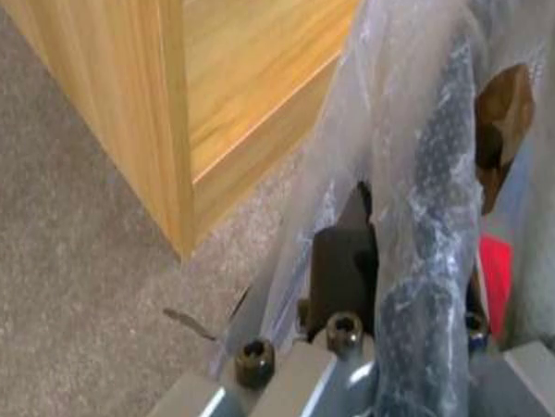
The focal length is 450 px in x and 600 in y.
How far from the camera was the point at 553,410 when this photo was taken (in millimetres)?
71

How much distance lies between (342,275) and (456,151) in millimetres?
37

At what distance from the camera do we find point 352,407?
0.097 metres

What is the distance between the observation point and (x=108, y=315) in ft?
1.428

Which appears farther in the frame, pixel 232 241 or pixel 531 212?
pixel 232 241

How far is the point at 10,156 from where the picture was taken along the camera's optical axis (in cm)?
48.7

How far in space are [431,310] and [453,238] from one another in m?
0.014

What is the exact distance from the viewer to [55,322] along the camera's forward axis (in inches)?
16.88

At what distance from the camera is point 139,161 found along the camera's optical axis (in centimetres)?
42.1

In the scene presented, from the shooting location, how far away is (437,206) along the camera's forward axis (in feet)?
0.333

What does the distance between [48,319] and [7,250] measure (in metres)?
0.067

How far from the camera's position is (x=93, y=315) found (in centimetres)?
43.4

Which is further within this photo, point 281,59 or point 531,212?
point 281,59

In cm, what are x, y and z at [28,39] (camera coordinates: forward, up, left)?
(53.8, 14.0, 27.3)

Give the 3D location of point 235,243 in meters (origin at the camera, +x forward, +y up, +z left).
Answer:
(0.477, -0.027, 0.042)

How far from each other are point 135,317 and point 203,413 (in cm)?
37.7

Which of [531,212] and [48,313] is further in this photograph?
[48,313]
